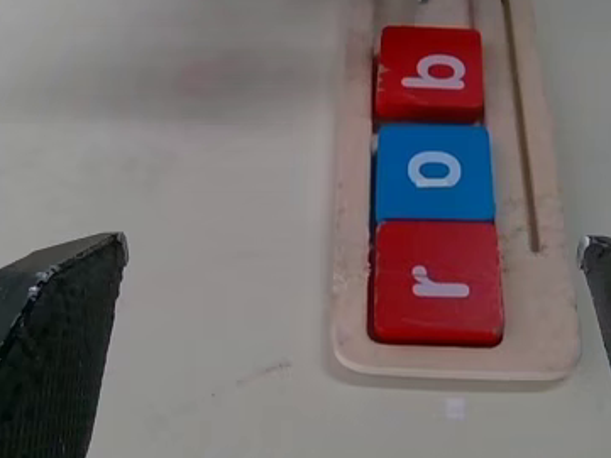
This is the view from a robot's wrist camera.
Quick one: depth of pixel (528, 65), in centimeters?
19.7 centimeters

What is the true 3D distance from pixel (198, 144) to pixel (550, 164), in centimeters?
10.2 centimeters

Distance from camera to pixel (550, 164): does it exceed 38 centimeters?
no

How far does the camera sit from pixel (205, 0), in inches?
9.2 inches

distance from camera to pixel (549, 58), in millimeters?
203 millimeters

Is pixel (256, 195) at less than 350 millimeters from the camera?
yes

